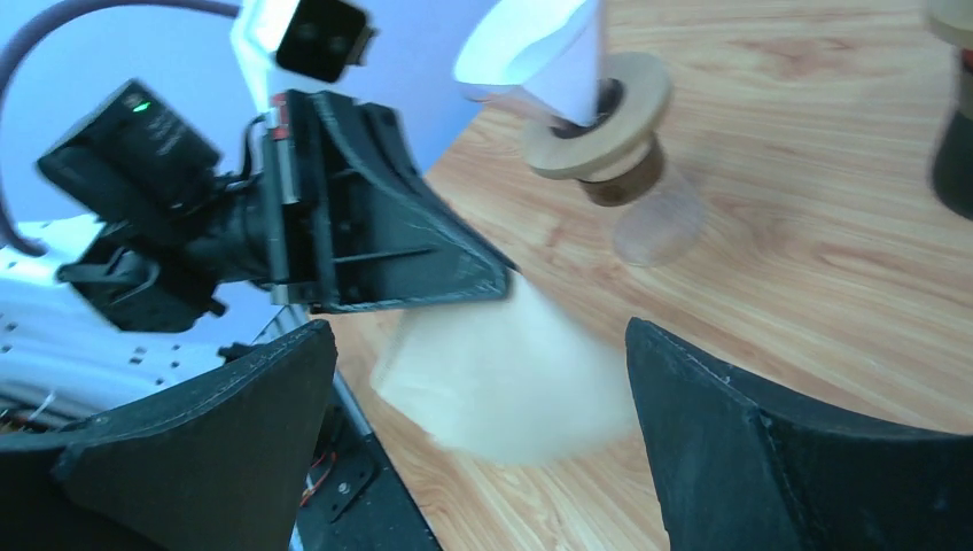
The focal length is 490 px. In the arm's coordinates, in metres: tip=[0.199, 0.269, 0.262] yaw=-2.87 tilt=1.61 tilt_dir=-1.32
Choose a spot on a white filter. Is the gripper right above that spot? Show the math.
White filter: at (498, 373)
Where the gripper would land: (545, 403)
Gap right in the picture: about -0.018 m
Gap up in the picture: about 0.016 m
Picture right, in the arm's axes = (cos(yaw), sin(yaw)) = (cos(-2.87), sin(-2.87)) = (-0.963, -0.268)
Picture up, in the arm's axes = (-sin(yaw), cos(yaw)) = (0.268, -0.963)
Move = gap right * picture right + gap up * picture up = -0.018 * (-0.963, -0.268) + 0.016 * (0.268, -0.963) = (0.022, -0.011) m
Goal = tip + move = (0.199, 0.269) + (0.022, -0.011) = (0.221, 0.258) m
Length of the move = sqrt(0.022^2 + (-0.011)^2) = 0.025 m
Lined up (within 0.02 m)? 0.025 >= 0.02, so no
